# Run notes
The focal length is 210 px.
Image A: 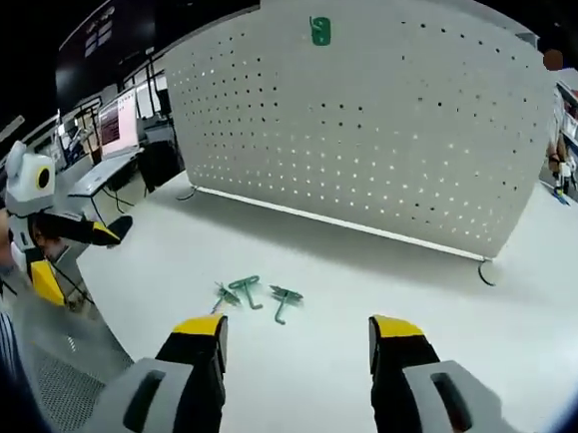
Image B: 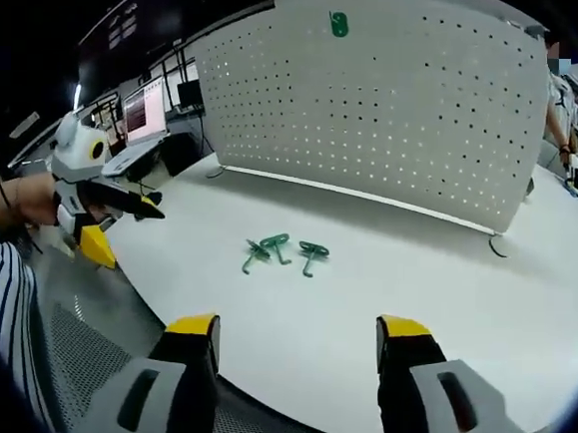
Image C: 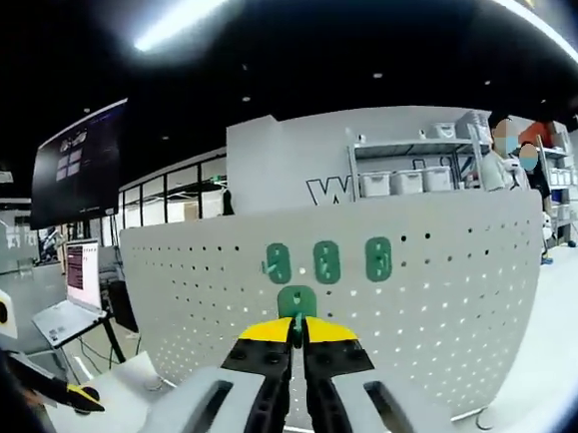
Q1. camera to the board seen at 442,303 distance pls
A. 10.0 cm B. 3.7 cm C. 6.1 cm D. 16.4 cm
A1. D. 16.4 cm

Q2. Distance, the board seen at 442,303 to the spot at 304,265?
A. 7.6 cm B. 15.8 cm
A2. B. 15.8 cm

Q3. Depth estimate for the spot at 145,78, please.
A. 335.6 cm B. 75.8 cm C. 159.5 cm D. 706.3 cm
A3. C. 159.5 cm

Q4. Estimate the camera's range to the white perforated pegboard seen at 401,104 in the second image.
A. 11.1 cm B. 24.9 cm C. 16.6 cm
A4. B. 24.9 cm

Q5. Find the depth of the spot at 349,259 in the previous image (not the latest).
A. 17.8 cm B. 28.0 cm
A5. B. 28.0 cm

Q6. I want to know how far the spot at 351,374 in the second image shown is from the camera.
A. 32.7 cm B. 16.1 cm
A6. B. 16.1 cm

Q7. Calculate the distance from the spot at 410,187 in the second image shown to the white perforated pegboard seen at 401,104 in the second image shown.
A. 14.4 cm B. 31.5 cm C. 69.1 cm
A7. A. 14.4 cm

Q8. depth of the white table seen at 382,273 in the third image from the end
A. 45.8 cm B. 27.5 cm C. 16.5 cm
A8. B. 27.5 cm

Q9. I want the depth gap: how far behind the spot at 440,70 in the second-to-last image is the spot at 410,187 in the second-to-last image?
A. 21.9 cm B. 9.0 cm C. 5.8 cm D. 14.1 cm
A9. D. 14.1 cm

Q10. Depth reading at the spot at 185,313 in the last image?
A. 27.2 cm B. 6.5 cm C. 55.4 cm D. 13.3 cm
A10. A. 27.2 cm

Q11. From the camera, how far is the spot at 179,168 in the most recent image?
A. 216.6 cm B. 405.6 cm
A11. B. 405.6 cm

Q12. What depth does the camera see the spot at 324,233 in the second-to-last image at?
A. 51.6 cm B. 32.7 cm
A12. B. 32.7 cm

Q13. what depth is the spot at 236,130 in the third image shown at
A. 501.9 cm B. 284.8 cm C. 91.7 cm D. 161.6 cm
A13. B. 284.8 cm

